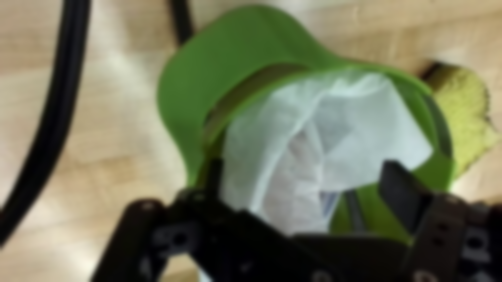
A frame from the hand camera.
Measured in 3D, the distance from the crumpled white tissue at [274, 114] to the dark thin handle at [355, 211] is 12.8 cm.
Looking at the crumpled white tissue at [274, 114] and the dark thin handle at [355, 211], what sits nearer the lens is the crumpled white tissue.
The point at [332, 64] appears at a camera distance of 14.3 cm.
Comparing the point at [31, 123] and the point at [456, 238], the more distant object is the point at [31, 123].
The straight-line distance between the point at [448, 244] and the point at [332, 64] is 9.1 cm.
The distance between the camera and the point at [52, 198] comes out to 23.8 cm.
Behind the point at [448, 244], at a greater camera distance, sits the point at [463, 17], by 16.4 cm.
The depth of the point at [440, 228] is 9.1 cm.
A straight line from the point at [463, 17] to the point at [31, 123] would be 35.6 cm long.
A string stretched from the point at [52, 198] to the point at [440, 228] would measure 26.9 cm.
